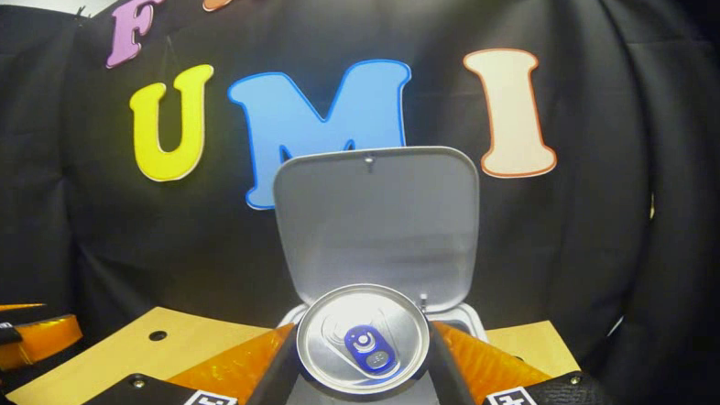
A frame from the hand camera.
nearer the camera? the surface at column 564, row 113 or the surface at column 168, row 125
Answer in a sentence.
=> It looks like the surface at column 564, row 113 is nearer.
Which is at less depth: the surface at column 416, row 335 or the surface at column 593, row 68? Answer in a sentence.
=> The surface at column 416, row 335 is nearer.
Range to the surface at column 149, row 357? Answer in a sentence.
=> The depth is 438 mm.
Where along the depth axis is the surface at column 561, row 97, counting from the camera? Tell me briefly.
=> 466 mm or so.
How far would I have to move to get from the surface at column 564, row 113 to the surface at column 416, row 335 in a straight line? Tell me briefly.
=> Close to 595 mm.
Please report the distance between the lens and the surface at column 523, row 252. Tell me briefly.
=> Somewhere near 536 mm.
